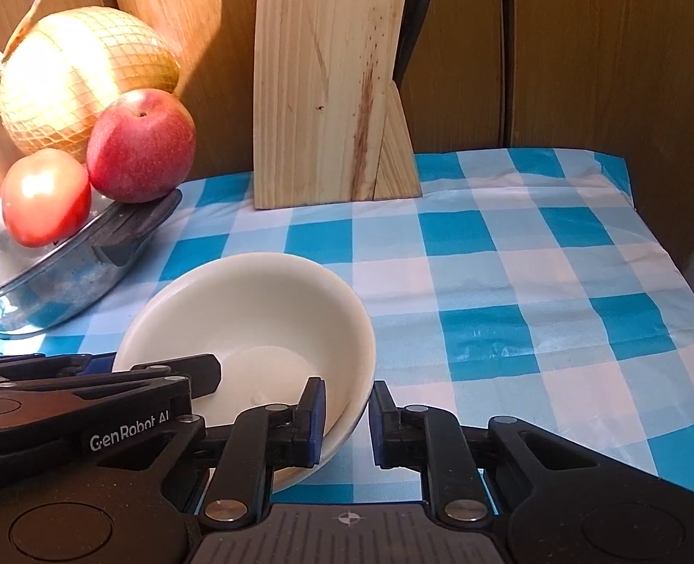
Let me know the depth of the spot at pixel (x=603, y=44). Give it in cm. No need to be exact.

30cm

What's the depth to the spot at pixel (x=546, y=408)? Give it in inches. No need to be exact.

8in

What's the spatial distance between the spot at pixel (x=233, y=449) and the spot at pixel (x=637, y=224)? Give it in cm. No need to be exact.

38cm

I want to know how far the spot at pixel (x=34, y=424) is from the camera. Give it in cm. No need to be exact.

6cm

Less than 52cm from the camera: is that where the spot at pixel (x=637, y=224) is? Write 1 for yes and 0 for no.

1

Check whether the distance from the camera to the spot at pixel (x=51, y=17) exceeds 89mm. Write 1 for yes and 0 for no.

1

